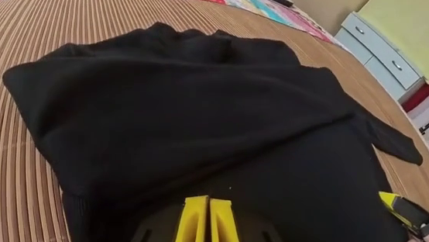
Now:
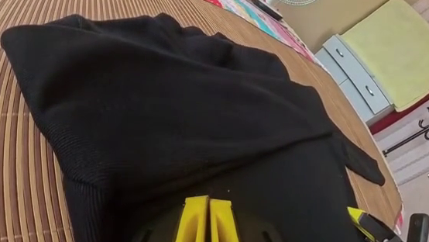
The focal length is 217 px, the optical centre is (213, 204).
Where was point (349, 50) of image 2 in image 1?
[369, 26]
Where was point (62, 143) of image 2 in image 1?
[59, 163]
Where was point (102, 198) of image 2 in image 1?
[91, 207]
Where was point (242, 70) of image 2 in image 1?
[247, 63]
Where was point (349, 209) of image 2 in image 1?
[381, 193]
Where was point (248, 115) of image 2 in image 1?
[253, 107]
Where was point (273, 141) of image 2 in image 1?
[284, 130]
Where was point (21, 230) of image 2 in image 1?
[31, 240]
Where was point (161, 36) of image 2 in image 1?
[156, 46]
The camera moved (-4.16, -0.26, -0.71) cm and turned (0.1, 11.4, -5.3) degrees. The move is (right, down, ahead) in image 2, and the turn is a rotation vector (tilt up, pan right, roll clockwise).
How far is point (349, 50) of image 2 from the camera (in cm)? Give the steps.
In image 1: (369, 26)
Lens distortion: too large to triangulate
Estimated depth ≈ 180.8 cm
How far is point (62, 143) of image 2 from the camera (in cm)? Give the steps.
In image 1: (59, 163)
Lens distortion: too large to triangulate
Estimated depth ≈ 12.8 cm
